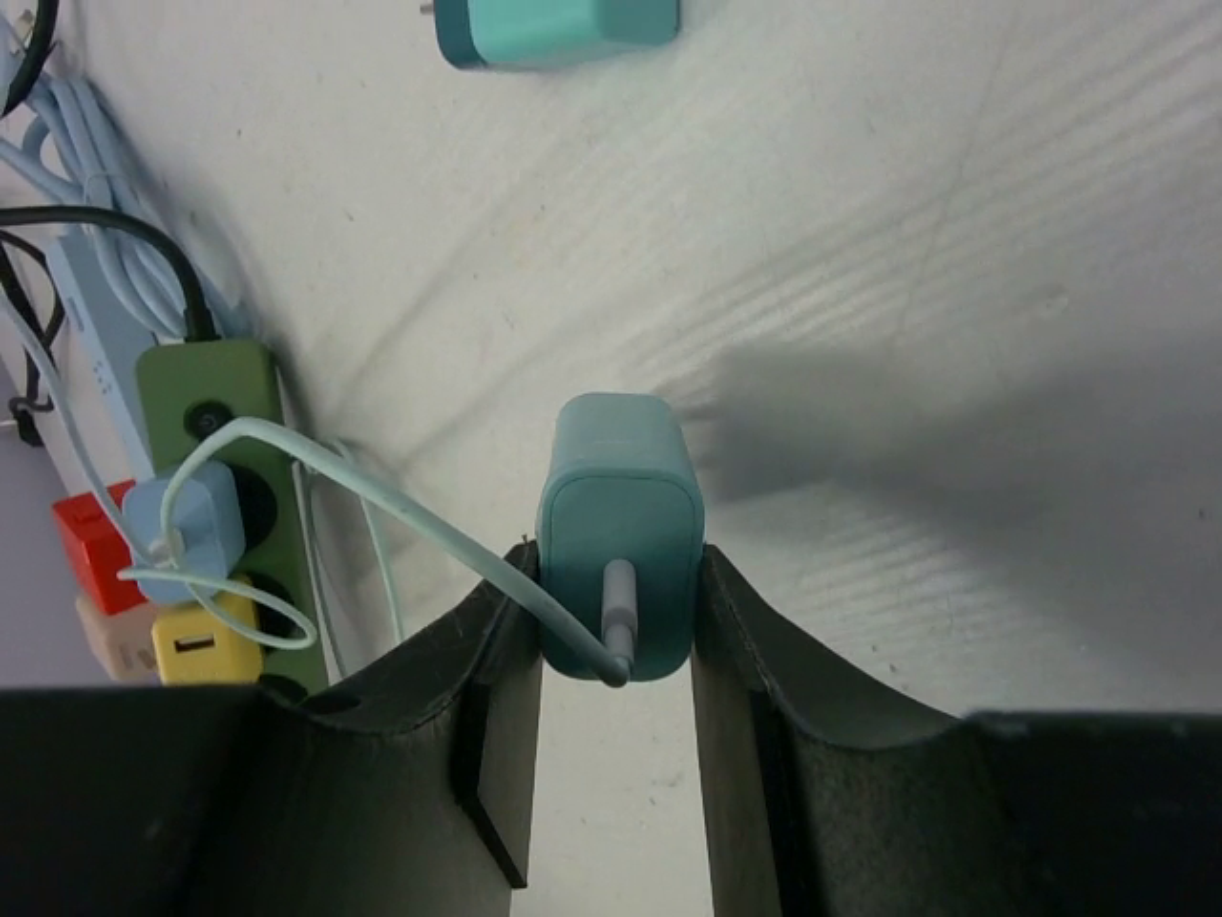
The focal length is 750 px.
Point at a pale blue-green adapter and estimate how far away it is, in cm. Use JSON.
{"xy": [482, 33], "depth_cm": 14.2}
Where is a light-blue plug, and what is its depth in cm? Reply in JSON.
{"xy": [621, 491], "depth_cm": 12.4}
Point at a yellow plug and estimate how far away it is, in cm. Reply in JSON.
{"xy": [197, 650], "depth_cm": 24.9}
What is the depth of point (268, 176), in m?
0.269
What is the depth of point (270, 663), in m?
0.285
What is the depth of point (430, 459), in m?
0.258
